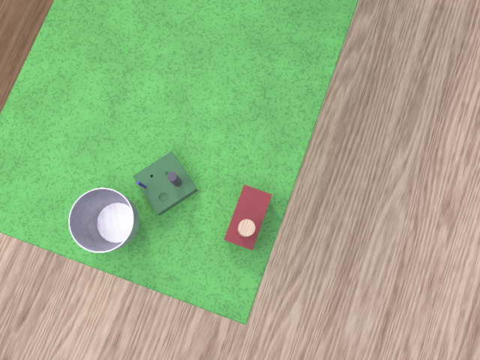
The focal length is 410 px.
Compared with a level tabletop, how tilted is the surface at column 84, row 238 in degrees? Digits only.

85

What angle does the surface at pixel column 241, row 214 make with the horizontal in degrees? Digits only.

0

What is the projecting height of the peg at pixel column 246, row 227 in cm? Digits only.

6.7

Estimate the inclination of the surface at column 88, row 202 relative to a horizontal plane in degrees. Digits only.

84

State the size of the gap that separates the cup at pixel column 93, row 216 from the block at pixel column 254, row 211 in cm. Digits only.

13.6

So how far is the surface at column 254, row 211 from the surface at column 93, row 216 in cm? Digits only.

26.7

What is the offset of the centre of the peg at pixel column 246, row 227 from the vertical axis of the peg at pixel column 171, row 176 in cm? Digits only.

13.5

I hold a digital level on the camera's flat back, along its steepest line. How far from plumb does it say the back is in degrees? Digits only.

81

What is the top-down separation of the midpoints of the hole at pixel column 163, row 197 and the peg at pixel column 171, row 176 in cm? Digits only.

3.3

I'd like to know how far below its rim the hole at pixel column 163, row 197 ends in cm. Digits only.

0.4

